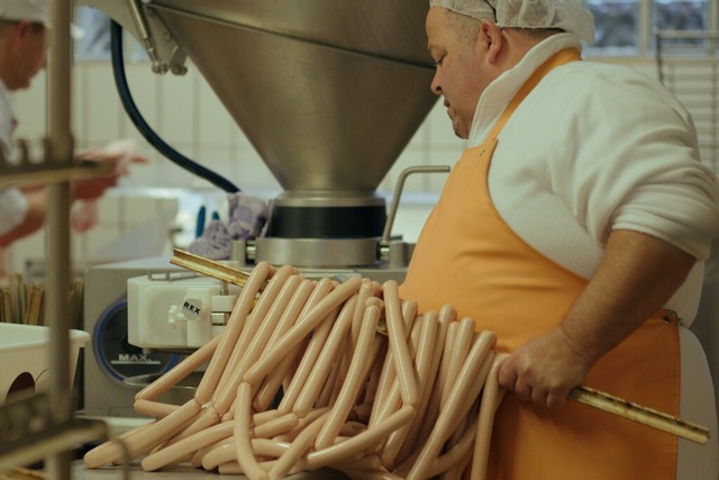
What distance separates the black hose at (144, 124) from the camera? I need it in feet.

15.8 feet.

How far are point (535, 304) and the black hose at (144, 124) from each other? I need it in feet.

5.3 feet.

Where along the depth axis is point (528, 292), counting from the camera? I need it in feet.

11.9 feet.

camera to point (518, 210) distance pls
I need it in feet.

11.9 feet.

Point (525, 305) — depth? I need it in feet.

11.9 feet.

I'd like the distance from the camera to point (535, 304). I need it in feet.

11.9 feet.

